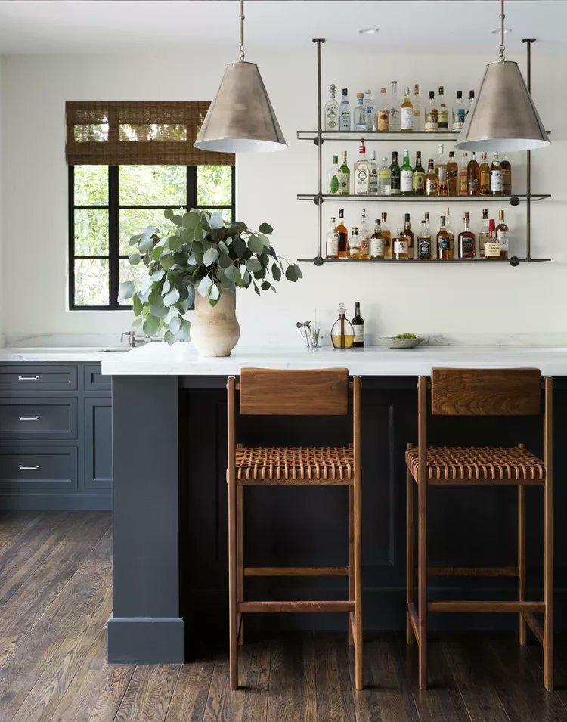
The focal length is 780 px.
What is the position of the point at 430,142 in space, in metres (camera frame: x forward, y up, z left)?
(4.62, 1.29, -0.87)

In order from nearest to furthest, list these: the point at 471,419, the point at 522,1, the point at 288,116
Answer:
the point at 471,419 → the point at 522,1 → the point at 288,116

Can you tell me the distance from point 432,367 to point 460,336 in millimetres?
2215

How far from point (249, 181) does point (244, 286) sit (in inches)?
87.2

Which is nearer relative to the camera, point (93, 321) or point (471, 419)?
point (471, 419)

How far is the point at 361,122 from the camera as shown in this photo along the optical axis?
4570 mm

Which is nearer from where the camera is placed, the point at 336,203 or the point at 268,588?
the point at 268,588

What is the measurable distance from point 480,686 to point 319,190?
9.70ft

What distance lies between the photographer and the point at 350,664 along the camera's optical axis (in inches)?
105

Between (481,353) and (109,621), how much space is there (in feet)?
6.39

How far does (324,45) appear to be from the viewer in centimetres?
458

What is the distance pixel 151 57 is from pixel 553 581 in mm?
3986

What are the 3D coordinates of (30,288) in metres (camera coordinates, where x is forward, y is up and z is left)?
(5.27, 0.49, 1.70)

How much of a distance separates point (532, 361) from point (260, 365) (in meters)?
0.93

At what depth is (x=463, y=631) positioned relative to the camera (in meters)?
2.93

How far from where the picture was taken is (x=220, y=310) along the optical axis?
2.77 meters

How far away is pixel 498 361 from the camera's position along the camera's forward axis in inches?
106

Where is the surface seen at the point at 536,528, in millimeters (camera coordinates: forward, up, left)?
(2912, -621, -940)

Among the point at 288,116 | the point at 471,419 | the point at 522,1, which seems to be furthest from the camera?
the point at 288,116

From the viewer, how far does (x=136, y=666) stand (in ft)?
8.71

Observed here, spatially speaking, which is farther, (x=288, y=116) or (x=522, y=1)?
(x=288, y=116)

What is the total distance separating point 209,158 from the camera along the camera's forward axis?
520 centimetres

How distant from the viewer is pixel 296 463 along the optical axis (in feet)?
8.16
